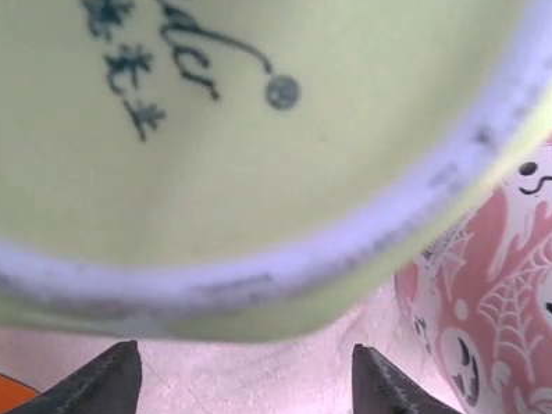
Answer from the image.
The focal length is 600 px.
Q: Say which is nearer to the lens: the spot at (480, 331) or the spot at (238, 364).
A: The spot at (480, 331).
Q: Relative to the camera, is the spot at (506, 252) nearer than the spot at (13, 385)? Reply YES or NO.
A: YES.
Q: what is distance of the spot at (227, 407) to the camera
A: 7.8 in.
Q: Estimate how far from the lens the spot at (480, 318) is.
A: 5.5 in.
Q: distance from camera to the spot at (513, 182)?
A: 6.0 in.
